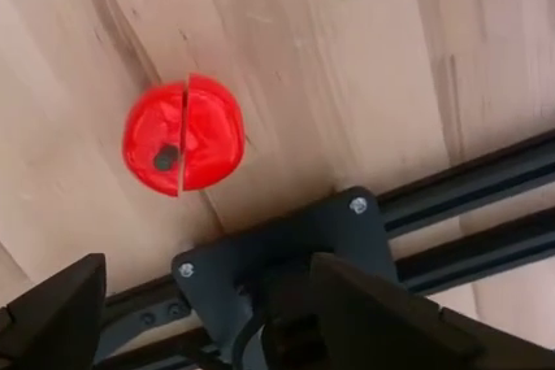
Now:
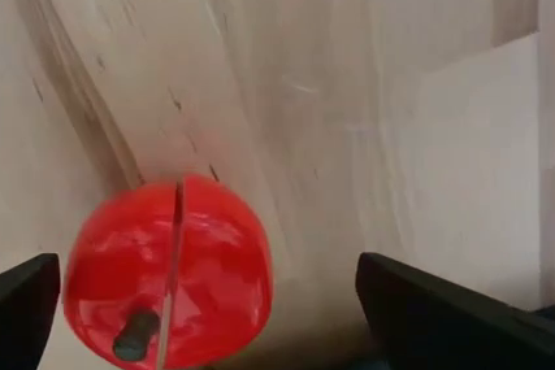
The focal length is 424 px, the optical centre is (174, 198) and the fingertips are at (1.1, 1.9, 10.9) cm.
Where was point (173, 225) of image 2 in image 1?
[183, 98]
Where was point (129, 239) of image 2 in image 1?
[157, 109]
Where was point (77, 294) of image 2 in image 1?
[128, 146]
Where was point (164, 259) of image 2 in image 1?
[178, 116]
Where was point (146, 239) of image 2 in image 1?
[167, 107]
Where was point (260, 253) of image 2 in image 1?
[236, 115]
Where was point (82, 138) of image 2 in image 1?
[124, 62]
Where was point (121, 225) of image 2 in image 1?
[151, 102]
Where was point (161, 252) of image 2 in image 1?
[177, 113]
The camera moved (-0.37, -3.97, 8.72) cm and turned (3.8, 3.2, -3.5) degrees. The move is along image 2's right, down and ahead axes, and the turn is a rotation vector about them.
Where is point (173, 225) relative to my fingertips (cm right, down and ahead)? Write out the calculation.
Same point in image 1: (183, 98)
Lens distortion: small
Corrected for the turn = (183, 98) rotated by (-3.8, -3.2, 3.5) degrees = (165, 127)
Shift in y = 127 - 225 = -98 px
Pixels from centre = 127 - 198 = -71 px
Depth = (focal length * move down - pixels from centre * move ahead) / shift = (424 * (-3.97) - (-71) * 8.72) / (-98) = (-1683.28 - (-619.12)) / (-98) = -1064.16 / (-98) = 10.9 cm
Right of the camera = (x - centre x) * depth / focal length = (173 - 174) * 10.9 / 424 = 0.0 cm
Down from the camera = (y - centre y) * depth / focal length = (225 - 198) * 10.9 / 424 = 0.7 cm
From the fingertips = (right, down, depth) - fingertips = (0.0, 0.7, 10.9) - (1.1, 1.9, 10.9) = (-1.1, -1.2, 0.0) cm
Would closing now pinch that exact spot? maybe
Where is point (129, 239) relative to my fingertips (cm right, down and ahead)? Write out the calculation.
Same point in image 1: (157, 109)
Lens distortion: small
Corrected for the turn = (157, 109) rotated by (-3.8, -3.2, 3.5) degrees = (138, 136)
Shift in y = 136 - 239 = -103 px
Pixels from centre = 136 - 198 = -62 px
Depth = (focal length * move down - pixels from centre * move ahead) / shift = (424 * (-3.97) - (-62) * 8.72) / (-103) = (-1683.28 - (-540.64)) / (-103) = -1142.64 / (-103) = 11.1 cm
Right of the camera = (x - centre x) * depth / focal length = (129 - 174) * 11.1 / 424 = -1.2 cm
Down from the camera = (y - centre y) * depth / focal length = (239 - 198) * 11.1 / 424 = 1.1 cm
From the fingertips = (right, down, depth) - fingertips = (-1.2, 1.1, 11.1) - (1.1, 1.9, 10.9) = (-2.3, -0.8, 0.2) cm
Would closing now pinch that exact spot? maybe
